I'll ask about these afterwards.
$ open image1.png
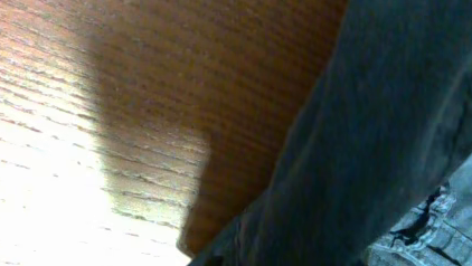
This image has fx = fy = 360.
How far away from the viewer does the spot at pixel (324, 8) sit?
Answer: about 13.1cm
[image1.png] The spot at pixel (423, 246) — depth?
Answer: about 13.9cm
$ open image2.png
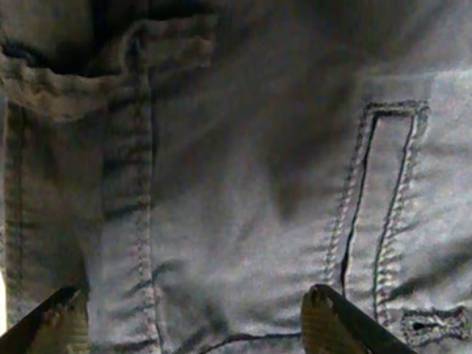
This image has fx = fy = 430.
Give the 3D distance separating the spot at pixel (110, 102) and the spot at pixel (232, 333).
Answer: about 8.7cm
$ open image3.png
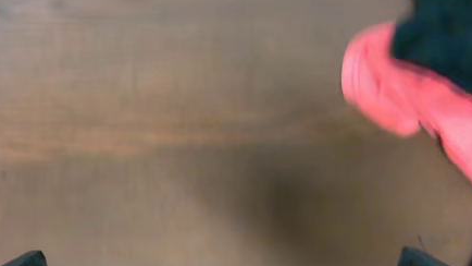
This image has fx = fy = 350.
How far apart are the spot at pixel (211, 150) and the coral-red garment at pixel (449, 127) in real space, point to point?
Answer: about 23.5cm
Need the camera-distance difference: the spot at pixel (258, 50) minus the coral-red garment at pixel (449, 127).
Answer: about 9.1cm
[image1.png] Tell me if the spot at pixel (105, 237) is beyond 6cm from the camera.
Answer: yep
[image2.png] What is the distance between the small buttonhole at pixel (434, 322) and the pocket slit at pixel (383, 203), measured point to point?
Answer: about 5.6cm
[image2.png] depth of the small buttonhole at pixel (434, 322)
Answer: about 16.8cm
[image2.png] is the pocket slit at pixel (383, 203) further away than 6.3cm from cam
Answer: yep
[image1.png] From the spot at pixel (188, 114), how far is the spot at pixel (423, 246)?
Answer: about 10.7cm
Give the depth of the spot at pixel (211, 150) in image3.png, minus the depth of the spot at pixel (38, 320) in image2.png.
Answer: 30.1cm
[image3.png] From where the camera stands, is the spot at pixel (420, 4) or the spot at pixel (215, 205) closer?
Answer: the spot at pixel (215, 205)
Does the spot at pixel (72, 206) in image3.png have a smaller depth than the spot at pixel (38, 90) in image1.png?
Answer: nope
